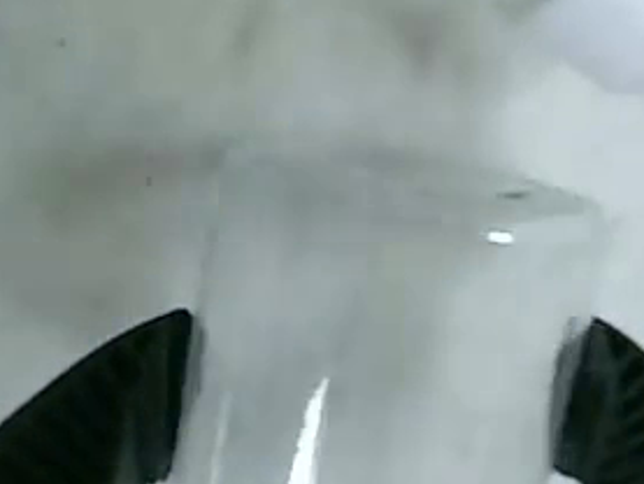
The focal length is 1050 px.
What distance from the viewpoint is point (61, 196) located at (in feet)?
0.450

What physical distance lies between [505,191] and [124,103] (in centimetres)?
5.4

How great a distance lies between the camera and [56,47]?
133 millimetres

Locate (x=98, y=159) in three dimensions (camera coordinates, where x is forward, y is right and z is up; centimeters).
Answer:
(13.7, -2.9, 1.1)

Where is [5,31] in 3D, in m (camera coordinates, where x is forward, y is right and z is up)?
(0.133, -0.040, 0.027)

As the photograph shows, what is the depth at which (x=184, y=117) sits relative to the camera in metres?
0.139

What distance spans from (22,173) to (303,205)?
3.8 cm

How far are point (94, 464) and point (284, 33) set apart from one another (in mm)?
63

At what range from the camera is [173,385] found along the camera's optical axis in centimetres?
13.0

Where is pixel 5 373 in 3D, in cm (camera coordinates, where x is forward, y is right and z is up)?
(14.0, -4.2, -1.8)

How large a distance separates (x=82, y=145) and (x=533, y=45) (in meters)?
0.063

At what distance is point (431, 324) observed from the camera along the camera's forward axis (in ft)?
0.482

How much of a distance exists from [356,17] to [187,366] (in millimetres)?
52

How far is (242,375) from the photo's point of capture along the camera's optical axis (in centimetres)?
14.7

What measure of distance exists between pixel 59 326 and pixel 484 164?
0.063 m

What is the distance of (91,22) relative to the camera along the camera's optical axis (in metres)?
0.134

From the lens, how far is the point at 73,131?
136 millimetres

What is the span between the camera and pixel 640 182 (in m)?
0.153
